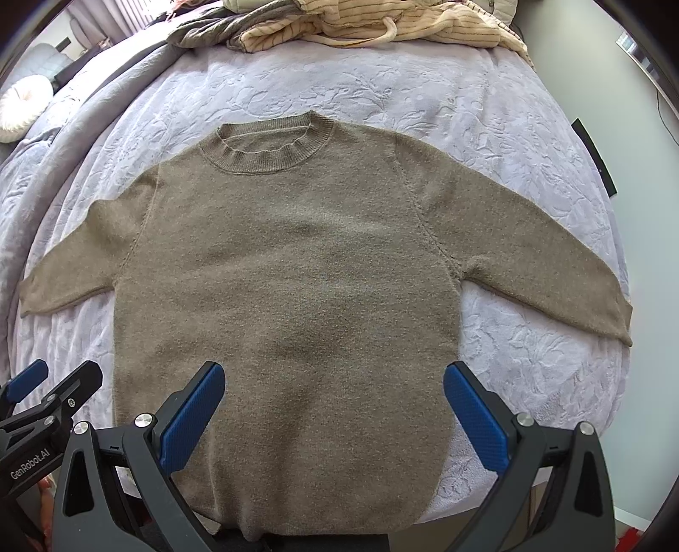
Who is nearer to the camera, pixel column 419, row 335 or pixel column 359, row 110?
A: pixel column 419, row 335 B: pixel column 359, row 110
A: pixel column 419, row 335
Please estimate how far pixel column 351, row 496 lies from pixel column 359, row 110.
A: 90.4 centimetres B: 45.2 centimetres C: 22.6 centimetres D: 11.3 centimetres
B: 45.2 centimetres
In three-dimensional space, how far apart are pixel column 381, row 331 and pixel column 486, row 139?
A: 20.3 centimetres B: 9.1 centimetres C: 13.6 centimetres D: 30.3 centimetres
D: 30.3 centimetres
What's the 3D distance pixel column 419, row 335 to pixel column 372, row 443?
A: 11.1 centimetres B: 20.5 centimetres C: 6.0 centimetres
A: 11.1 centimetres
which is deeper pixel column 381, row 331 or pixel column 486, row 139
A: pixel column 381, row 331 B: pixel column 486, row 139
B: pixel column 486, row 139
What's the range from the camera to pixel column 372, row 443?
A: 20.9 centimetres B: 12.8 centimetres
A: 20.9 centimetres
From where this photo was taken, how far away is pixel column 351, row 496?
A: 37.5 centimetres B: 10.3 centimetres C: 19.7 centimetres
C: 19.7 centimetres
